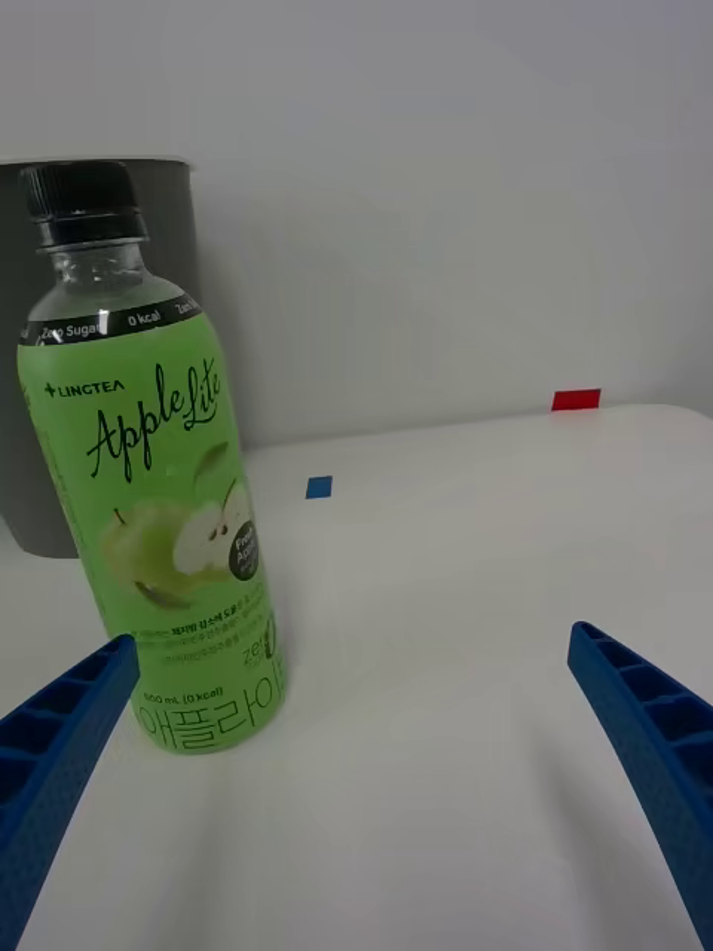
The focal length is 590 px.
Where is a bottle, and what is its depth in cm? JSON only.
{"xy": [129, 401], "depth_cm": 16.8}
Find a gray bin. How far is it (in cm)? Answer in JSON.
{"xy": [28, 500], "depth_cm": 36.2}
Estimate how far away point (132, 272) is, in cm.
17.8
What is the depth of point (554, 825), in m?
0.185
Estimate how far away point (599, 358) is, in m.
0.527
